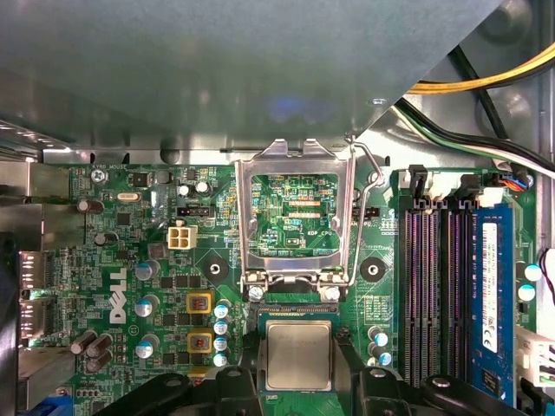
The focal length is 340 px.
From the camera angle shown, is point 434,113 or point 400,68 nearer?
point 400,68

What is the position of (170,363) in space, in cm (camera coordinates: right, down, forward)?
(-5.1, 7.2, 16.1)

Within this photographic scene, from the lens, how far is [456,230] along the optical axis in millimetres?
159

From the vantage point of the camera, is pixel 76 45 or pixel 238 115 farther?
pixel 238 115

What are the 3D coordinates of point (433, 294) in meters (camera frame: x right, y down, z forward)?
(0.074, 0.039, 0.161)

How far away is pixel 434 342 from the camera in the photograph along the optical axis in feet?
0.526

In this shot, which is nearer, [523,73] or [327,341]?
[523,73]

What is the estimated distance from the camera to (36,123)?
0.407ft

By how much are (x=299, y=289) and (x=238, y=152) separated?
0.238 feet

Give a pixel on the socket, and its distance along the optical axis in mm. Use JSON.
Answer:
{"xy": [295, 309], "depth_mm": 159}

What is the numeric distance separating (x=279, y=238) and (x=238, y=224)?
0.071ft

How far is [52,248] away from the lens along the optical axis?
0.139 m

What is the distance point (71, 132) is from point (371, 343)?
162 mm

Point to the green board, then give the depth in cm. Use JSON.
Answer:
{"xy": [131, 259], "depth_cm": 16.3}

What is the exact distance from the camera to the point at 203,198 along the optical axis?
164 millimetres

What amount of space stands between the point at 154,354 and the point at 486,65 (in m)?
0.222

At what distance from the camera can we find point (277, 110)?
4.25 inches

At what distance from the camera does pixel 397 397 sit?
3.59 inches

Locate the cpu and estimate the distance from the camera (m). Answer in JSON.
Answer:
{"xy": [297, 354], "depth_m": 0.155}

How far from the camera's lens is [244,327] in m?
0.163
